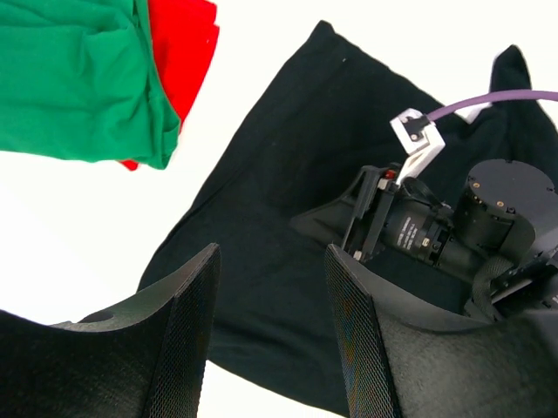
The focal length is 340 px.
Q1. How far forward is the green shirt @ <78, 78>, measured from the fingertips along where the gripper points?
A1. Approx. 246 millimetres

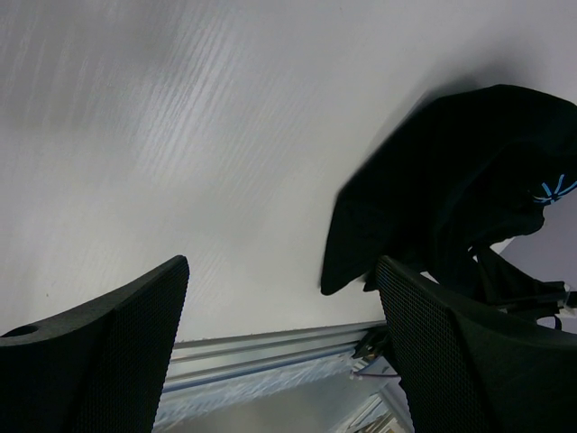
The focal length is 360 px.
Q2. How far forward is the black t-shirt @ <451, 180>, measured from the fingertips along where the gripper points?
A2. Approx. 102 millimetres

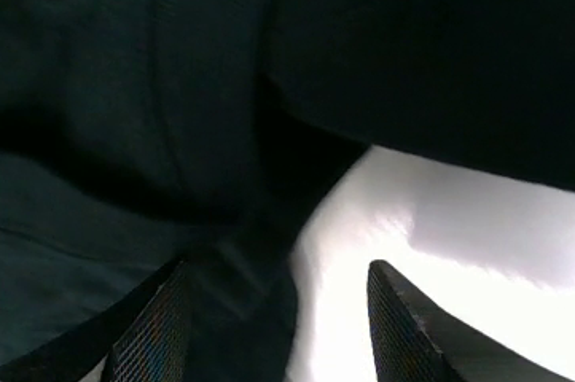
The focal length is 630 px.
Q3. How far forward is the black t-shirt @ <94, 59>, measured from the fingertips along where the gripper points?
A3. Approx. 13 millimetres

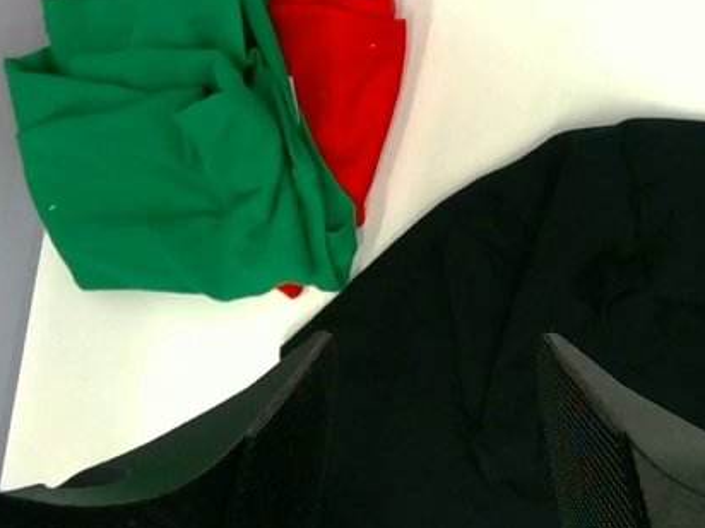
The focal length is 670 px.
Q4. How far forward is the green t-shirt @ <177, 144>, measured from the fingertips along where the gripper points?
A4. Approx. 244 millimetres

